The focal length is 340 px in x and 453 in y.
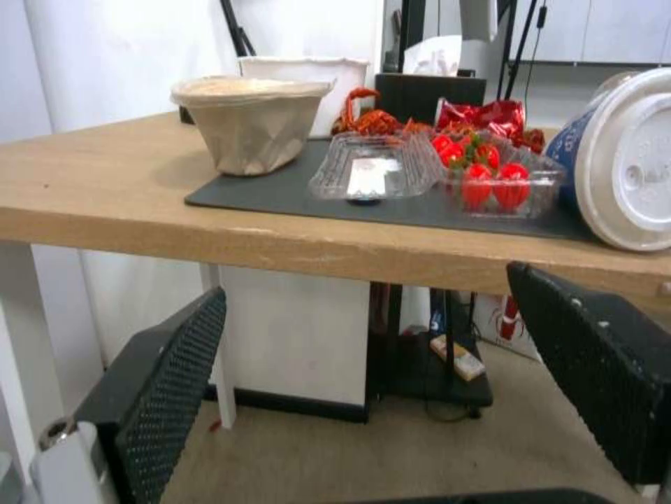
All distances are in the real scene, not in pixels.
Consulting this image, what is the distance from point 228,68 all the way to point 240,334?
0.572 metres

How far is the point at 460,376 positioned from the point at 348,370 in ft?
1.317

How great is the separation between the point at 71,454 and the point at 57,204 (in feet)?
0.915

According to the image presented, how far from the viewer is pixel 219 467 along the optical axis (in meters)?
0.960

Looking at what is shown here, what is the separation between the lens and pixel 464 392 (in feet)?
3.646

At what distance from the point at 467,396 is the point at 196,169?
101.1 centimetres

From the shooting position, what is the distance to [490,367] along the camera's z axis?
1326 millimetres

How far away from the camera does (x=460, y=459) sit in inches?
39.77

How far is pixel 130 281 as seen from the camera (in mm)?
1045

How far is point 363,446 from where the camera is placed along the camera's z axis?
3.389ft

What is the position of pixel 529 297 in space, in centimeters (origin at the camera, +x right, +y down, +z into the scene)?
(5.9, 0.9, 10.4)

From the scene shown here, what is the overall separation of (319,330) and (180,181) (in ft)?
2.388

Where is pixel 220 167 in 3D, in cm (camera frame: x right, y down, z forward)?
(-11.4, -6.9, 33.8)

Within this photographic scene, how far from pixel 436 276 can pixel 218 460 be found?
0.952m

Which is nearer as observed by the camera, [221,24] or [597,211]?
[597,211]

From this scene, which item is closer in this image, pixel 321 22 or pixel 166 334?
pixel 166 334

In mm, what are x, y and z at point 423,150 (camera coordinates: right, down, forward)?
(83, -77, 322)

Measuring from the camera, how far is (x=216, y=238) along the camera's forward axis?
0.796ft

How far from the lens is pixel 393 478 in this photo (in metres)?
0.955

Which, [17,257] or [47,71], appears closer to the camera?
[17,257]

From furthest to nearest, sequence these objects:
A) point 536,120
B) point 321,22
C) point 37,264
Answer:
point 536,120, point 37,264, point 321,22

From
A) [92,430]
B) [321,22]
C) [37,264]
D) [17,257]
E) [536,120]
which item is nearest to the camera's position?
[92,430]

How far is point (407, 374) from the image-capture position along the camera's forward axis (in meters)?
1.162
